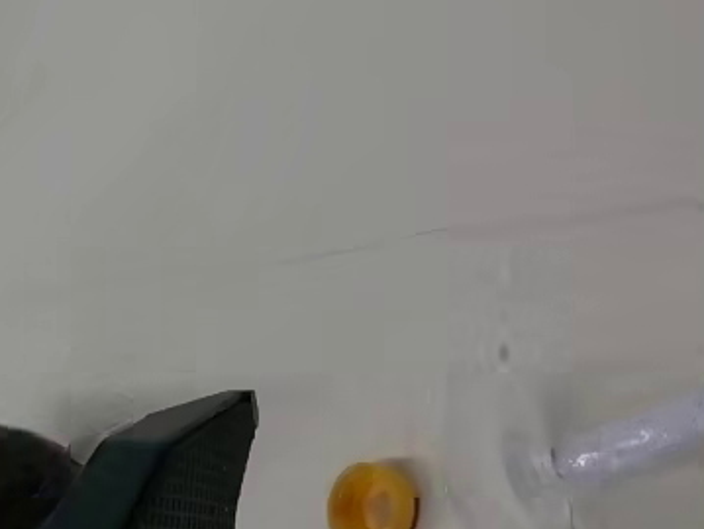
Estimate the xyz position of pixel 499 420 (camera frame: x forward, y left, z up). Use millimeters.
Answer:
(246, -49, -52)

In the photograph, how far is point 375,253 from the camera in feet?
1.01

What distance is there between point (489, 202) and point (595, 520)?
0.410 feet

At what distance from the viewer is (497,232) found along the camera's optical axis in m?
0.28

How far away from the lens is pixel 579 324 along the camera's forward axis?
0.799ft

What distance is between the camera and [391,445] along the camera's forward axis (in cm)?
26.7

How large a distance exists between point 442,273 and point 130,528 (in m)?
0.23

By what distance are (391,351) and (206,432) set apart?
0.666ft

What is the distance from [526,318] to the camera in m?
0.26

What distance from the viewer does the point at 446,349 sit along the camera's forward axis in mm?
270

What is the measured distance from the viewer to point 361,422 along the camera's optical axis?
10.96 inches

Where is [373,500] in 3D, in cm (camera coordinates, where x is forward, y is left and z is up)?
(24.6, -0.8, -7.8)

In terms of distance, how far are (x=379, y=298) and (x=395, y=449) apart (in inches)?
2.42

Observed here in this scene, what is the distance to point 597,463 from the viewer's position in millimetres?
219

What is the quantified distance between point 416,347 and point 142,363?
0.15 metres

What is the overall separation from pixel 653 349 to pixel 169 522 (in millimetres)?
187

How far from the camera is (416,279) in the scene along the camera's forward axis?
29.2 cm

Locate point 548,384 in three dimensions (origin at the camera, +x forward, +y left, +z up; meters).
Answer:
(0.241, -0.064, -0.039)
